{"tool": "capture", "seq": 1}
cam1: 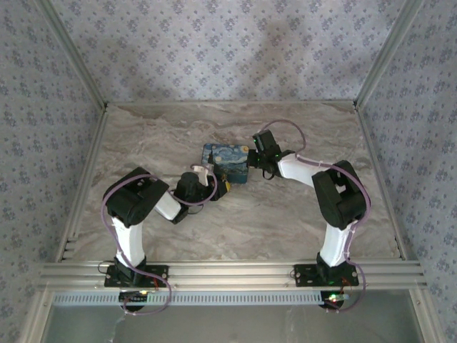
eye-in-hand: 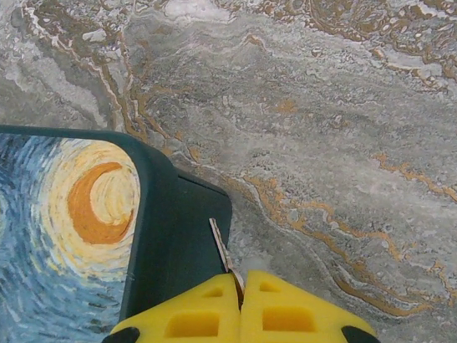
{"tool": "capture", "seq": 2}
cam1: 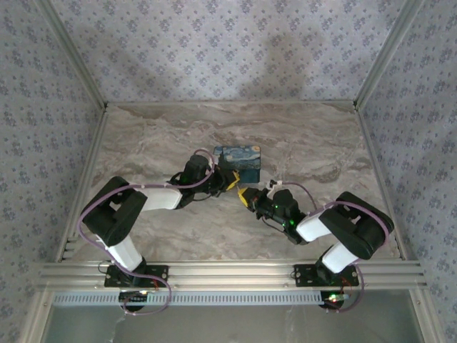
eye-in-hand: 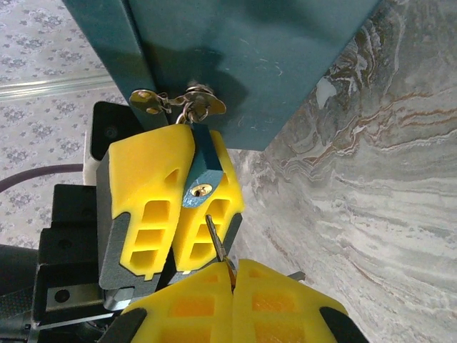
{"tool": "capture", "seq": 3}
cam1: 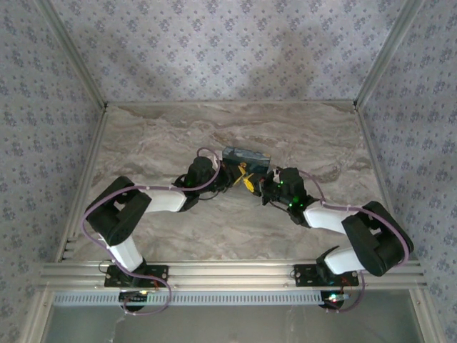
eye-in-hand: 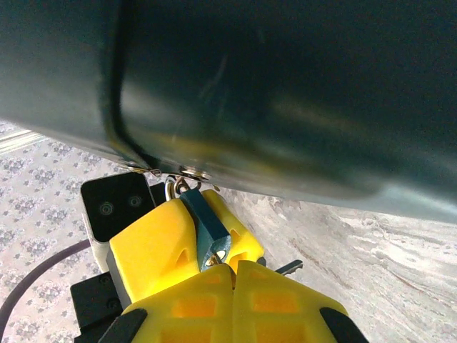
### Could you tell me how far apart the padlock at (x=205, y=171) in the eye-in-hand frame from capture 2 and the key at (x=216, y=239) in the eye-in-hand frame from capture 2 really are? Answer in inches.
Straight line: 1 inch.

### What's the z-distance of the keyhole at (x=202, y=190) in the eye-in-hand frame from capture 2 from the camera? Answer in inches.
That's 4 inches.

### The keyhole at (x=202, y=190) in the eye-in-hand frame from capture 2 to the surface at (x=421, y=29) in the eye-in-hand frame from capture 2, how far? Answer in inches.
I'd say 4 inches.

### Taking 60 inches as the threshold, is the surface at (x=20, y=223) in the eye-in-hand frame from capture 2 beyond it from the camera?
no

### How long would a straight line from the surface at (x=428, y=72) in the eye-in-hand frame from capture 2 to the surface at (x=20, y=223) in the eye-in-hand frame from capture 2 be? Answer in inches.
It comes to 33 inches.

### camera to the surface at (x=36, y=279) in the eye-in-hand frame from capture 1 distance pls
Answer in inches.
3 inches, roughly.

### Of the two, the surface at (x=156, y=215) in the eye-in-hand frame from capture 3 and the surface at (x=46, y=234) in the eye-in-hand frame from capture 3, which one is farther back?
That's the surface at (x=46, y=234) in the eye-in-hand frame from capture 3.

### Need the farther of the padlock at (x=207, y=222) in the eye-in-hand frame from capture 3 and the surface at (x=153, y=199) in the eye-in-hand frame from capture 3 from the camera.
Looks like the surface at (x=153, y=199) in the eye-in-hand frame from capture 3.

